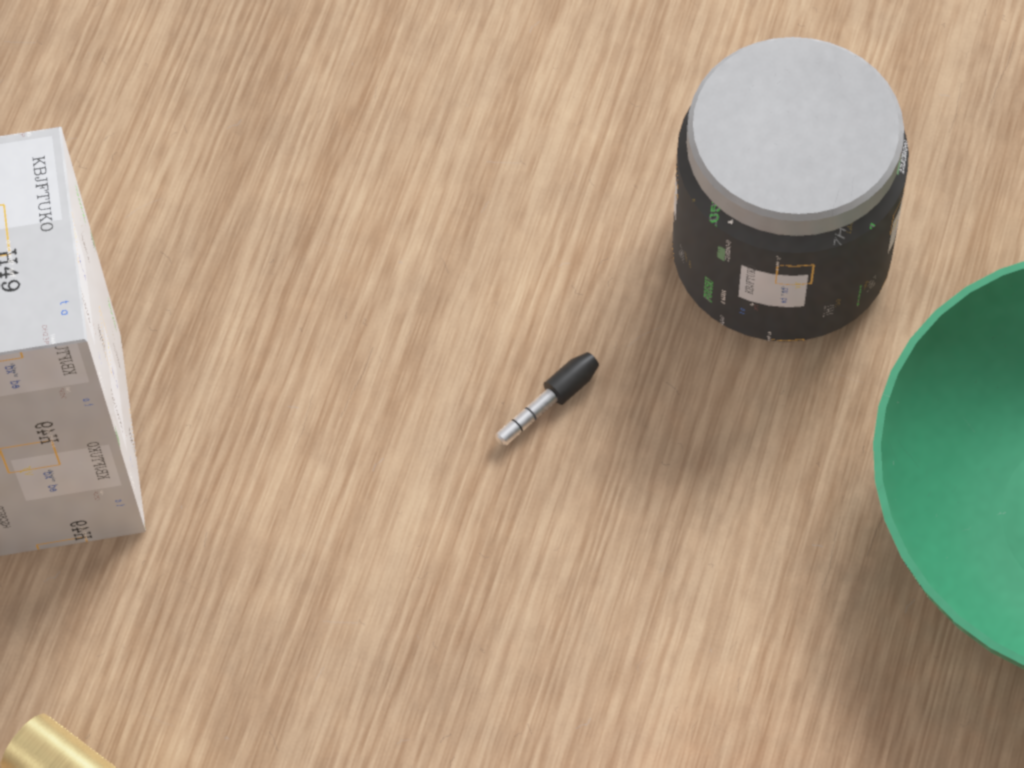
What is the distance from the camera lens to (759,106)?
1175mm

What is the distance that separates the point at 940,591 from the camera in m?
1.153

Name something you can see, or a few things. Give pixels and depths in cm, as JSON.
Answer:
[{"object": "plug", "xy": [552, 394], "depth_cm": 122.1}]

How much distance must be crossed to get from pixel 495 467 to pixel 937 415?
0.574 ft

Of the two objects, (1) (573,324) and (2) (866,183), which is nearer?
(2) (866,183)

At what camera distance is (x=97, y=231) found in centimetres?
127.0

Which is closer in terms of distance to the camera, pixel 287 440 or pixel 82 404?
pixel 82 404

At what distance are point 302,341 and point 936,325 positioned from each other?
0.840 ft

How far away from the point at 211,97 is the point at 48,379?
249mm

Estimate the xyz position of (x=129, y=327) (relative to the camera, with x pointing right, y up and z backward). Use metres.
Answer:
(-0.156, 0.023, -1.249)

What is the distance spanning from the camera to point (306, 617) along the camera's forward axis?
3.899 ft

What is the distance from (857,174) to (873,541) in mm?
146

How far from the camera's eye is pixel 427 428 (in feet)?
4.018

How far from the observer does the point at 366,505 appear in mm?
1210

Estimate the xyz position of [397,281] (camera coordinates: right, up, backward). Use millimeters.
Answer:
(-47, 42, -1256)

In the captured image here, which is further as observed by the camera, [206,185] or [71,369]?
[206,185]

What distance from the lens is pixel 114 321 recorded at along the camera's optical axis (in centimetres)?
122.2

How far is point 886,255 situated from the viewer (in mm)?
1214
